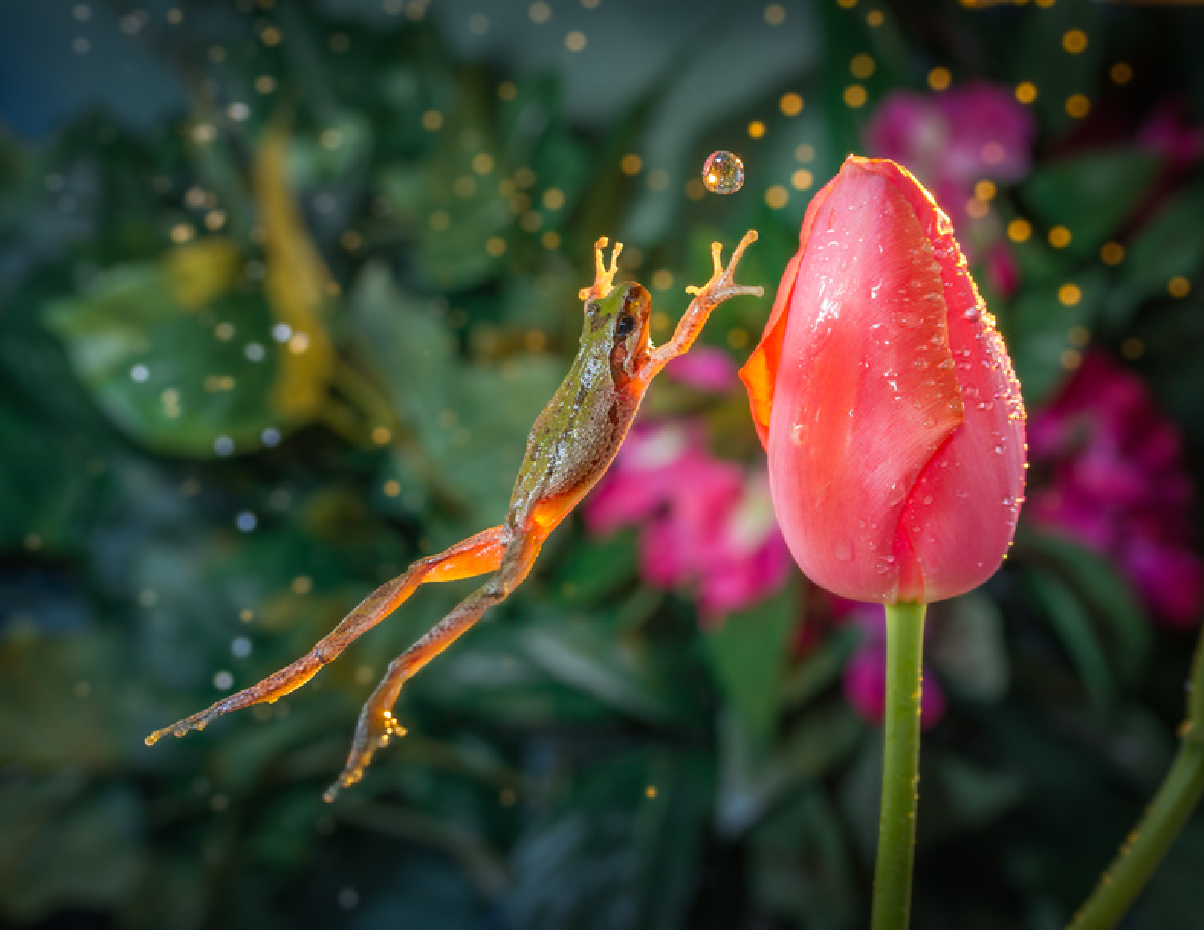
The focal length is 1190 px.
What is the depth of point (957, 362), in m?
0.156
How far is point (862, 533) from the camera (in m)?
0.159
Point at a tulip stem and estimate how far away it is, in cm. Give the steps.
Pixel: (899, 765)
Edges: (893, 927), (908, 603)
Size in pixels = √((908 − 893)² + (927 − 603)²) = 324 px
True size ≈ 4.4 cm
Depth = focal length × true size / size in pixels = 1190 × 4.4 / 324 = 16.2 cm
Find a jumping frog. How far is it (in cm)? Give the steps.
Pixel: (532, 500)
Edges: (152, 742), (752, 229)
Size in pixels = √((752 − 152)² + (742 − 229)²) = 789 px
True size ≈ 10.7 cm
Depth = focal length × true size / size in pixels = 1190 × 10.7 / 789 = 16.1 cm
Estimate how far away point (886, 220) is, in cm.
14.9
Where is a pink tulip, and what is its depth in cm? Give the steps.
Pixel: (888, 400)
Edges: (854, 156), (909, 599)
Size in pixels = √((909 − 854)² + (599 − 156)²) = 446 px
True size ≈ 5.9 cm
Depth = focal length × true size / size in pixels = 1190 × 5.9 / 446 = 15.7 cm
